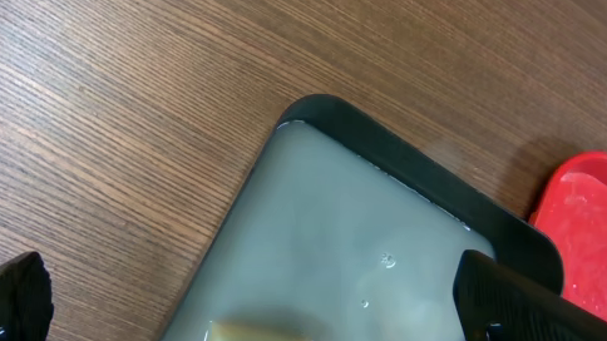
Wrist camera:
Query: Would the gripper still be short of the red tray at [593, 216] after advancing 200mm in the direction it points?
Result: nope
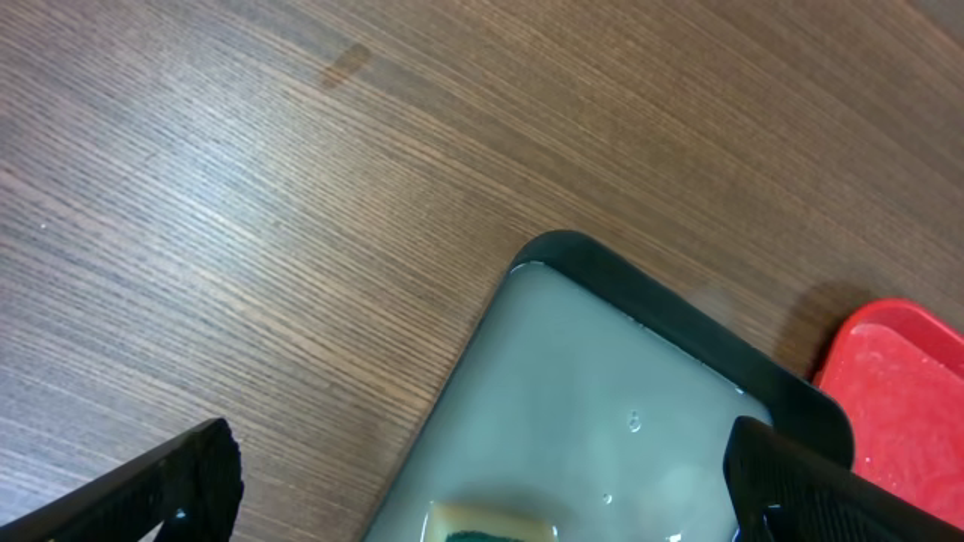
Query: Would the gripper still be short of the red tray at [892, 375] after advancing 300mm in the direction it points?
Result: nope
